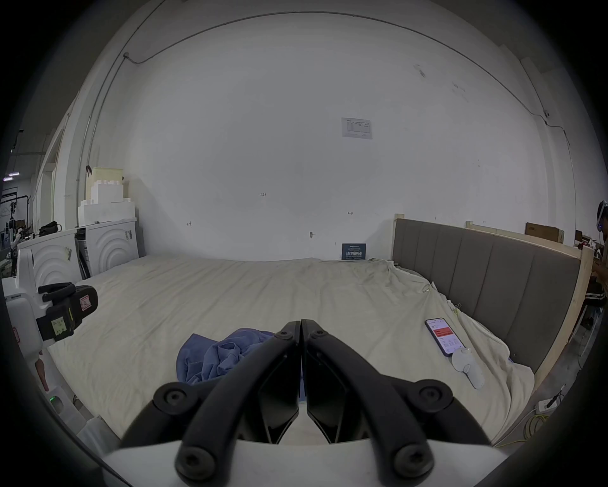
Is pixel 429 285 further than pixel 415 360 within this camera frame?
Yes

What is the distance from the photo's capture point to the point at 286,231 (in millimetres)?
1254

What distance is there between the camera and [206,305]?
58.6 cm

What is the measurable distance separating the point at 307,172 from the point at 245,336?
107.2 cm

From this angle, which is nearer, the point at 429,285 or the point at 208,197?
the point at 429,285

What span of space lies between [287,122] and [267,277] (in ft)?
3.486

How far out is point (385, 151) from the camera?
1128 mm

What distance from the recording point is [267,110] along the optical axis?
1083mm

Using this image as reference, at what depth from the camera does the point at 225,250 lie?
4.222 ft

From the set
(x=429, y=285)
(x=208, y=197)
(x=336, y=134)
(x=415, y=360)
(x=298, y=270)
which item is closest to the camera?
(x=415, y=360)

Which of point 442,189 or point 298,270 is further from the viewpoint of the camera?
point 442,189

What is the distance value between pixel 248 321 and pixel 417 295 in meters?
0.651

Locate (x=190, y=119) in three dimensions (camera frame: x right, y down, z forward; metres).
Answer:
(-0.959, -1.052, 1.077)

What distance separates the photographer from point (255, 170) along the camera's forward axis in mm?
1178

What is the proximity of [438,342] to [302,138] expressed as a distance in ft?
4.367

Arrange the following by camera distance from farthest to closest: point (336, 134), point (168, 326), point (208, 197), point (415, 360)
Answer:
point (208, 197), point (336, 134), point (168, 326), point (415, 360)

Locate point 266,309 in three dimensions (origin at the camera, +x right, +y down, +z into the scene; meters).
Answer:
(-0.134, 0.231, 0.600)

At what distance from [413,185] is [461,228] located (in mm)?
793

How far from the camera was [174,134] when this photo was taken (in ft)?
3.617

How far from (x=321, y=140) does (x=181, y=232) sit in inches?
51.51

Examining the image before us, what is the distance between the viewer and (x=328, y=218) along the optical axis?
4.048 ft

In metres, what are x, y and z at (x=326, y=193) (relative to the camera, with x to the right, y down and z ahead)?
(0.152, -0.349, 1.202)

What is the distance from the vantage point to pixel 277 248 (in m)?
1.276
